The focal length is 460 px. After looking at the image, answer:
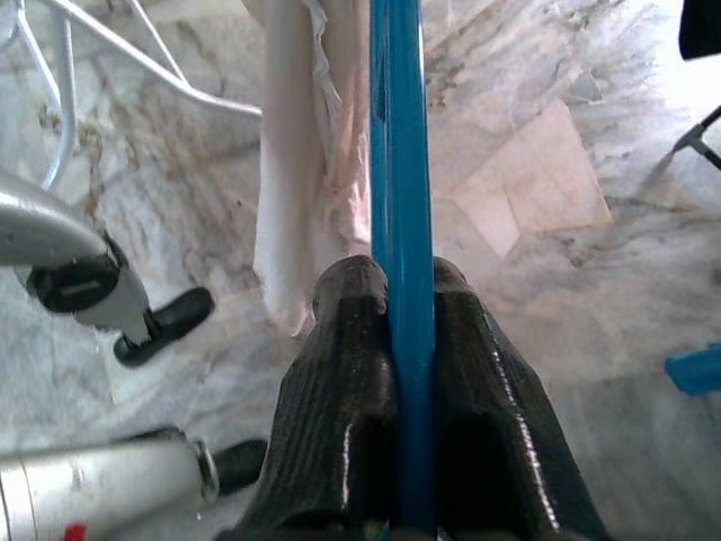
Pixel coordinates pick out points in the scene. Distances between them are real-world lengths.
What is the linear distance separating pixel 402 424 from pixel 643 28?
1.383 meters

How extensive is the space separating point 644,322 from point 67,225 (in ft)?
2.941

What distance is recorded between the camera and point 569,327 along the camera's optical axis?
817mm

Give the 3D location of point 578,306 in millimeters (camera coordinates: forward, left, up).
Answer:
(833, -399, -65)

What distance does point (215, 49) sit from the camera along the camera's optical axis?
103.6cm

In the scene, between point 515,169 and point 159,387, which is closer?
point 159,387

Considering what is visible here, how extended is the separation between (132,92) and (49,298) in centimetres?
69.5

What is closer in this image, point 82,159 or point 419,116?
point 419,116

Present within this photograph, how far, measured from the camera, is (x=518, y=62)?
1047 millimetres

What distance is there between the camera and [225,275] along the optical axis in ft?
2.745

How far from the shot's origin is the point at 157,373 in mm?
775

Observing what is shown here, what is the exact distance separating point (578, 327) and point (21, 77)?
49.87 inches

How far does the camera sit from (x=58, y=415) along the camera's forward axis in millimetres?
756

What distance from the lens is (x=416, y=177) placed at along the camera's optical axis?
0.069m

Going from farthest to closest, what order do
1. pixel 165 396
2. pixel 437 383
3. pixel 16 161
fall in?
1. pixel 16 161
2. pixel 165 396
3. pixel 437 383

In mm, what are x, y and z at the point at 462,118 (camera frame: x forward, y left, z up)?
(982, -220, 328)

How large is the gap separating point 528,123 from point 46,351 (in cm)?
103.9

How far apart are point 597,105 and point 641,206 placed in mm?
260

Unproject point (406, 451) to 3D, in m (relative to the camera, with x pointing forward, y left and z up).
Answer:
(0.062, -0.006, -0.025)

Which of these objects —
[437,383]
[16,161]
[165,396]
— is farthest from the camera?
[16,161]

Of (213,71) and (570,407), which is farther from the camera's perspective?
(213,71)

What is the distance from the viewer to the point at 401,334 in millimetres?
64

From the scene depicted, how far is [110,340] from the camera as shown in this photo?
795mm
